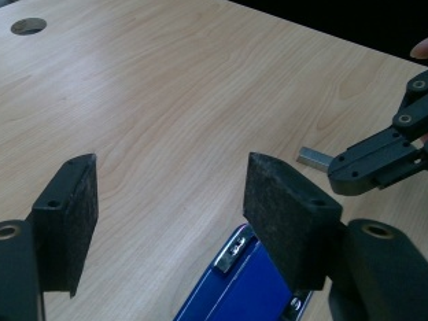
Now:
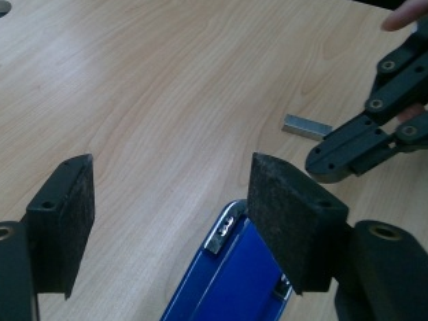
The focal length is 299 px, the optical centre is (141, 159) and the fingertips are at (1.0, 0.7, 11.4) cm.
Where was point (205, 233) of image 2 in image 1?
[215, 252]
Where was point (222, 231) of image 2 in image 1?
[233, 250]
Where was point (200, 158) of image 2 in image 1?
[215, 180]
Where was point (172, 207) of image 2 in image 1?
[184, 224]
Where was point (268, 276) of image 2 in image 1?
[277, 297]
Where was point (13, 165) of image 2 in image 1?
[32, 168]
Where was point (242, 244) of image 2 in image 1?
[252, 264]
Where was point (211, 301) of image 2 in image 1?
[219, 317]
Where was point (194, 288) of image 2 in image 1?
[201, 305]
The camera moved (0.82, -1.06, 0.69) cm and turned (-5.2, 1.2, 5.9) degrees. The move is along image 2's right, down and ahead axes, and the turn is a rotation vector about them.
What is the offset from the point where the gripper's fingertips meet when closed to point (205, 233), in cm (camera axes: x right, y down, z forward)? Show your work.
Same point in image 1: (215, 252)
Lens distortion: small
Without the rotation = (215, 252) rotated by (5.2, -1.2, -5.9) degrees = (214, 215)
Disparity in y = 215 - 233 = -18 px
Pixels from centre = 215 - 159 = 56 px
Depth = (focal length × move down - pixels from centre × move ahead) / disparity = (299 × (-1.06) - 56 × 0.69) / (-18) = (-316.94 - 38.64) / (-18) = -355.58 / (-18) = 19.8 cm
Right of the camera = (x - centre x) × depth / focal length = (205 - 141) × 19.8 / 299 = 4.2 cm
Down from the camera = (y - centre y) × depth / focal length = (233 - 159) × 19.8 / 299 = 4.9 cm
From the fingertips = (right, down, depth) - fingertips = (4.2, 4.9, 19.8) - (1.0, 0.7, 11.4) = (3.2, 4.2, 8.4) cm
Is that point where the fingertips would close? no
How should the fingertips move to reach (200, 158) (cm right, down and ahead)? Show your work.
Same point in image 1: (215, 180)
Lens distortion: small
Without the rotation = (215, 180) rotated by (5.2, -1.2, -5.9) degrees = (209, 145)
Disparity in y = 145 - 158 = -13 px
Pixels from centre = 145 - 159 = -14 px
Depth = (focal length × move down - pixels from centre × move ahead) / disparity = (299 × (-1.06) - (-14) × 0.69) / (-13) = (-316.94 - (-9.66)) / (-13) = -307.28 / (-13) = 23.6 cm
Right of the camera = (x - centre x) × depth / focal length = (200 - 141) × 23.6 / 299 = 4.7 cm
Down from the camera = (y - centre y) × depth / focal length = (158 - 159) × 23.6 / 299 = -0.1 cm
From the fingertips = (right, down, depth) - fingertips = (4.7, -0.1, 23.6) - (1.0, 0.7, 11.4) = (3.7, -0.8, 12.2) cm
Is that point where the fingertips would close? no
